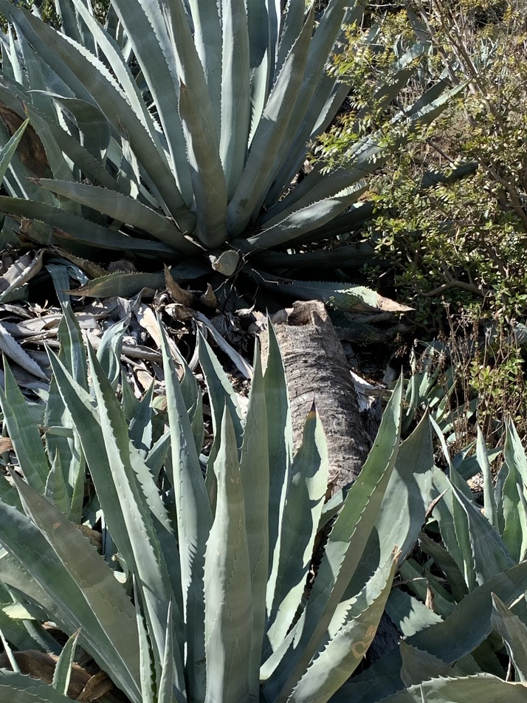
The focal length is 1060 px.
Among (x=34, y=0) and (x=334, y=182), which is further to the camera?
(x=34, y=0)

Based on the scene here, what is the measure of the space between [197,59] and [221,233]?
0.68 m

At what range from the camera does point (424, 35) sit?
4788 millimetres

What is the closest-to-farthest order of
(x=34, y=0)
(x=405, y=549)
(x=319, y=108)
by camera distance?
(x=405, y=549)
(x=319, y=108)
(x=34, y=0)

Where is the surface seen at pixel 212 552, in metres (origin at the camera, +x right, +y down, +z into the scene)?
(-0.10, 0.40, 2.08)

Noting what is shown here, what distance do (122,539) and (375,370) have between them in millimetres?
2280

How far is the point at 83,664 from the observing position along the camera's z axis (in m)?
2.49

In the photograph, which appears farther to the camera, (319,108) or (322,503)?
(319,108)

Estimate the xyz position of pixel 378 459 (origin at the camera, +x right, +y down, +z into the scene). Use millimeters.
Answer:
(254, 241, 2372)

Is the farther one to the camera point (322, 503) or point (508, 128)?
point (508, 128)

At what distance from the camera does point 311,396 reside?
137 inches

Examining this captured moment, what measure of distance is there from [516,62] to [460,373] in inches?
56.6

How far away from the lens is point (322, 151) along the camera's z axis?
188 inches

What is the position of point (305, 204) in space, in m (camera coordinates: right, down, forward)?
(0.18, -0.63, 4.56)

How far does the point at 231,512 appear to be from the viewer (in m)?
2.00

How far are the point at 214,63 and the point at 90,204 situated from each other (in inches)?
32.5

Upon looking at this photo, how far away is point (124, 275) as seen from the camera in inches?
161

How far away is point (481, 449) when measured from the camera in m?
3.19

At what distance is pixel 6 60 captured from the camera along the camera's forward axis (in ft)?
18.1

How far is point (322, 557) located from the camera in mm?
2519

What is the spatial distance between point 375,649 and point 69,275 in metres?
2.14

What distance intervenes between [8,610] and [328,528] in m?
0.90

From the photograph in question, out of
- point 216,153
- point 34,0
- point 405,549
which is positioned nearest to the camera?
point 405,549
